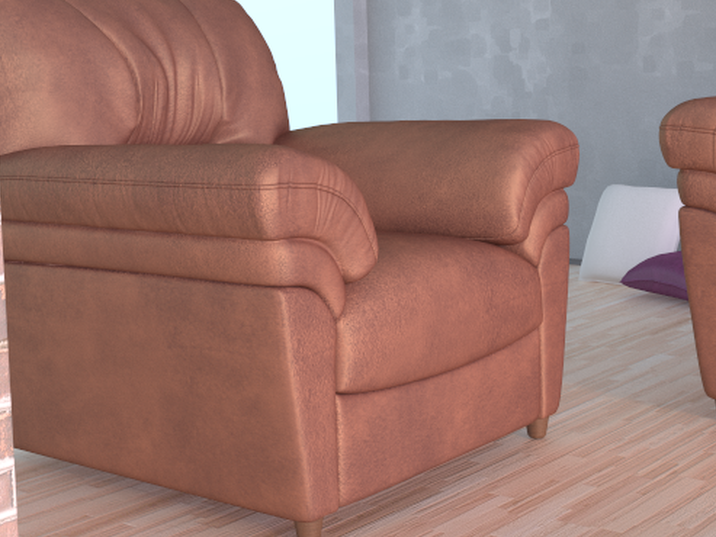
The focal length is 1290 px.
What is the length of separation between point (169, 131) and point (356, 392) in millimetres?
820

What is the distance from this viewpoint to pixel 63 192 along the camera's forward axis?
82.1 inches

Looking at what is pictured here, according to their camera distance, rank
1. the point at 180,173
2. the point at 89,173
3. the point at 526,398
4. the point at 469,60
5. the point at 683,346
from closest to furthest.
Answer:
the point at 180,173, the point at 89,173, the point at 526,398, the point at 683,346, the point at 469,60

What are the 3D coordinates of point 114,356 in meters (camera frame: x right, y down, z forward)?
(-0.41, 0.15, 2.14)

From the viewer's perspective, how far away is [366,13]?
17.1 ft

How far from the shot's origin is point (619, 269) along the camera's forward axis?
4.27 metres

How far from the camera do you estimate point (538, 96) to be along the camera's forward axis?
478 cm

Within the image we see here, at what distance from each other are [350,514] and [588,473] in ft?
1.53

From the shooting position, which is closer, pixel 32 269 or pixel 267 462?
pixel 267 462

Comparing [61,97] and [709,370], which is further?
[709,370]

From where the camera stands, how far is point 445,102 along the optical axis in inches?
198

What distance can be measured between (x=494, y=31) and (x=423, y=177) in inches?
98.3

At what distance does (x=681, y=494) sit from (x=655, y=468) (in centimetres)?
15

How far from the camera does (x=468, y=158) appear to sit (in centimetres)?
245

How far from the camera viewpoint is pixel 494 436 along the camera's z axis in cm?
238

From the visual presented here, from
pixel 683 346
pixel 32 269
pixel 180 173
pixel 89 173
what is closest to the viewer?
pixel 180 173

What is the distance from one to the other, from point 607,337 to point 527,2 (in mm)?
1712

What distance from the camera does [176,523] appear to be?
2.14 m

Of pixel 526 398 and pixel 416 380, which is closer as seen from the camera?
pixel 416 380

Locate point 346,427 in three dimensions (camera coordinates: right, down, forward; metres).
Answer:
(-0.02, 0.25, 2.03)

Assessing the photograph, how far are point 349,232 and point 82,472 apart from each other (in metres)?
0.79

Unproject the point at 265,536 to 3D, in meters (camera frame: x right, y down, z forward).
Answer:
(-0.15, 0.42, 2.07)

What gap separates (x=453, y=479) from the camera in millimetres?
2335
